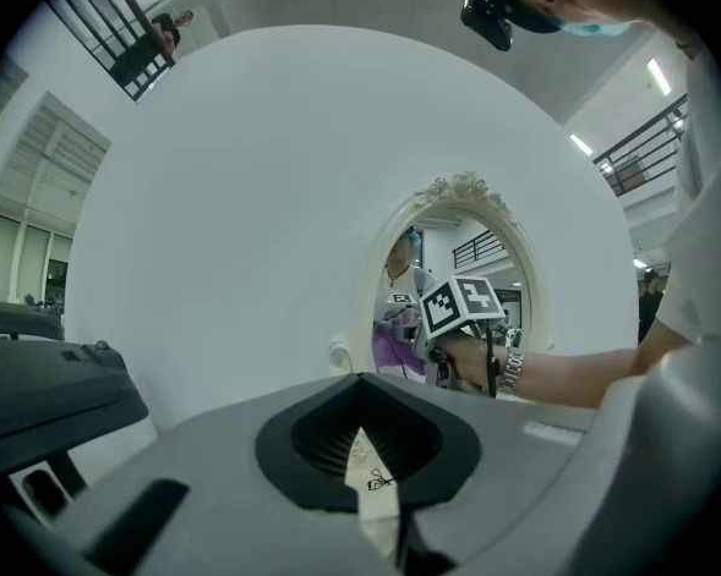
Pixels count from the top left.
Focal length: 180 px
**Question:** Determine whether the spot at pixel (216, 389) is positioned at a distance of less than 20 centimetres from the camera.
**Answer:** no

**Question:** How much depth separates the spot at pixel (290, 374) from the spot at pixel (451, 169)? I need it in centimetres. A rough figure will do. Spell it out.
**Answer:** six centimetres

**Question:** What is the distance between the camera and the spot at pixel (250, 289)? I need it in centimetres. A rough figure will do. Spell it out.
**Answer:** thirty-seven centimetres

**Question:** Along the viewing direction, how far away is the spot at pixel (191, 323)? I need it in centimetres. A rough figure will do. Spell it out.
**Answer:** thirty-five centimetres

